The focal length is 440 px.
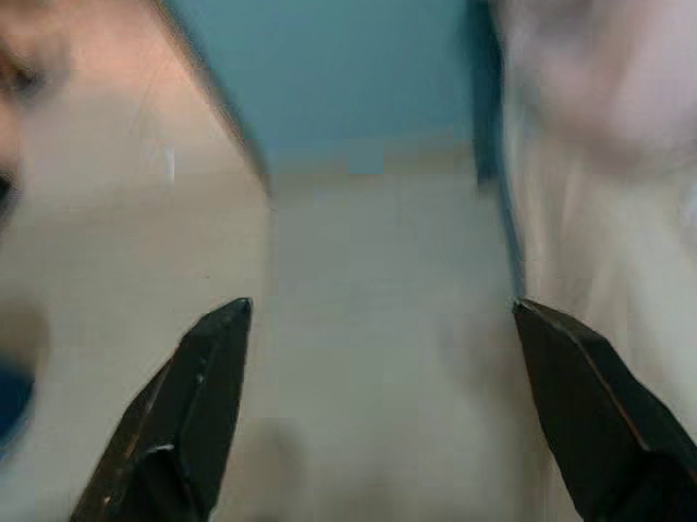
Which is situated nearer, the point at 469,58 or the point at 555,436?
the point at 555,436

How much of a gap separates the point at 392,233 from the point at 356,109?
0.252 meters

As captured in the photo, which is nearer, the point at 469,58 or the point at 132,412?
the point at 132,412

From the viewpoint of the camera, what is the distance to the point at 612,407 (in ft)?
0.235

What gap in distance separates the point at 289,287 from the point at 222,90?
0.397 meters

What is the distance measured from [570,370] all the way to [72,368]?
1033 mm

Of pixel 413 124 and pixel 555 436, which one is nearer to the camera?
pixel 555 436

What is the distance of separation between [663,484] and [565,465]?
2.2 centimetres

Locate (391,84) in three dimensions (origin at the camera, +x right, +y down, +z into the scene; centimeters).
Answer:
(7.6, -30.7, 79.4)

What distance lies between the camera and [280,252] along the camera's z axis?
94.1cm

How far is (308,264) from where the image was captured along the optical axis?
90.2cm

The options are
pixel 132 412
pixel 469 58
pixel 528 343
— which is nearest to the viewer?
pixel 132 412

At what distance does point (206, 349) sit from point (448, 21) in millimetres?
818

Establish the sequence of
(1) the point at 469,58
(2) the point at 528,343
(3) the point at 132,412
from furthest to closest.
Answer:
(1) the point at 469,58 → (2) the point at 528,343 → (3) the point at 132,412

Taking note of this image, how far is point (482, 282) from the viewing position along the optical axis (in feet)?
2.662

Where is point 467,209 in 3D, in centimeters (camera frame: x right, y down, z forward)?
(24.0, -9.1, 89.4)

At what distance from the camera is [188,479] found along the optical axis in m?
0.068

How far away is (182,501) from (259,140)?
89.2 cm

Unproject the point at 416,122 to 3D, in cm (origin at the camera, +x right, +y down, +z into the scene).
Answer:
(13.0, -25.5, 85.3)

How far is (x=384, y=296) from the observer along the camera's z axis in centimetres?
83.3

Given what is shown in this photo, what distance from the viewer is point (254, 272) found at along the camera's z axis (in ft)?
3.044

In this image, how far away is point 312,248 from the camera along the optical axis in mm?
925

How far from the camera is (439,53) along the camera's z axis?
2.562ft
